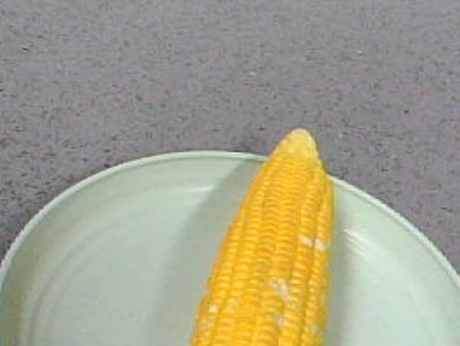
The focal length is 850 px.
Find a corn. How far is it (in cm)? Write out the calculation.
Position in the image: (261, 308)
Endpoints: (207, 283), (325, 318)
Size in the image = √((325 − 207)² + (318 − 283)²) = 123 px
Real size ≈ 4.6 cm
Depth = focal length × real size / size in the image = 850 × 4.6 / 123 = 31.8 cm
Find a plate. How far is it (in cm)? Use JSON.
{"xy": [97, 291], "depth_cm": 35.4}
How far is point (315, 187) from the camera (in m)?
0.360
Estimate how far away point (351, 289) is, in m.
0.382
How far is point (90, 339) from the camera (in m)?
0.336
